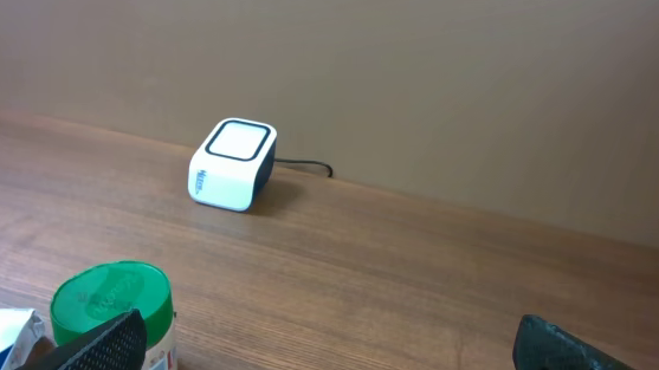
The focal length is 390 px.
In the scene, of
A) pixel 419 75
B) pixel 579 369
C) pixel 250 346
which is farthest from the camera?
pixel 419 75

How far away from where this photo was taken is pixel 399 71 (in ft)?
1.848

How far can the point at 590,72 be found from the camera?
20.10 inches

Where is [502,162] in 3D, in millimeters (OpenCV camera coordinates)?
(263, -34, 583)

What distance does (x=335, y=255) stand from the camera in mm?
449

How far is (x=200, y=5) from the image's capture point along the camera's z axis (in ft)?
1.923

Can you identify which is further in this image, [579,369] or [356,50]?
[356,50]

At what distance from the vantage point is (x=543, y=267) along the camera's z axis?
0.489 m

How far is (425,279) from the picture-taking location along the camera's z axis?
43.0 centimetres

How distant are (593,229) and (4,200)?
81.6 cm

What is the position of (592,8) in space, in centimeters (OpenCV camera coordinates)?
(33.1, -22.2, 48.3)

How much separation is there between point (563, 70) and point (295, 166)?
0.422 meters

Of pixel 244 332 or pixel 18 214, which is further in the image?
pixel 18 214

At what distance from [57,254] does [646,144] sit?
0.742m

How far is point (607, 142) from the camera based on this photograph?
0.540 metres

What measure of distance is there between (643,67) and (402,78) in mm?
308

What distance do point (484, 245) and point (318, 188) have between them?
0.256 meters

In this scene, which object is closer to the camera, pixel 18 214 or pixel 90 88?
pixel 18 214

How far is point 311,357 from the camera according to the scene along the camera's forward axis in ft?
1.023

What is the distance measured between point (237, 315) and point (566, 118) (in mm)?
507

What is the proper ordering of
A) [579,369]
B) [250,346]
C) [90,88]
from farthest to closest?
1. [90,88]
2. [250,346]
3. [579,369]

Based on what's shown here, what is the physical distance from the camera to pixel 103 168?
56.4 centimetres

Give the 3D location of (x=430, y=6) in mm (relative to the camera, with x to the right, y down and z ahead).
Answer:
(136, -242, 521)
